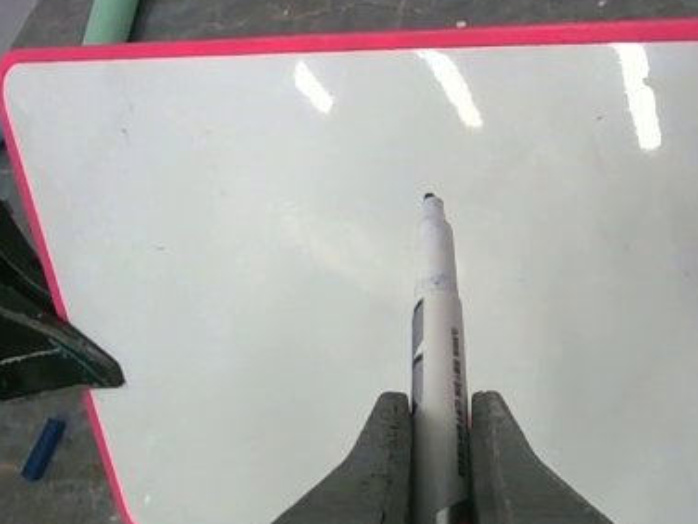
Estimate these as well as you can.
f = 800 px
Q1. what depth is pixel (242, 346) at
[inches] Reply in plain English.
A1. The camera is separated from pixel (242, 346) by 14.4in.

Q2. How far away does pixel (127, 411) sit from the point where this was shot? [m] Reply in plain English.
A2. In this image, the depth of pixel (127, 411) is roughly 0.437m.

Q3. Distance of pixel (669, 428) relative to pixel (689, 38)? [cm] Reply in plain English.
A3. Taking depth into account, pixel (689, 38) and pixel (669, 428) are 12.6cm apart.

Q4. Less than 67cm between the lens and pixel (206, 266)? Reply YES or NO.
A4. YES

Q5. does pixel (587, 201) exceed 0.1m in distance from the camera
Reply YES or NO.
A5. YES

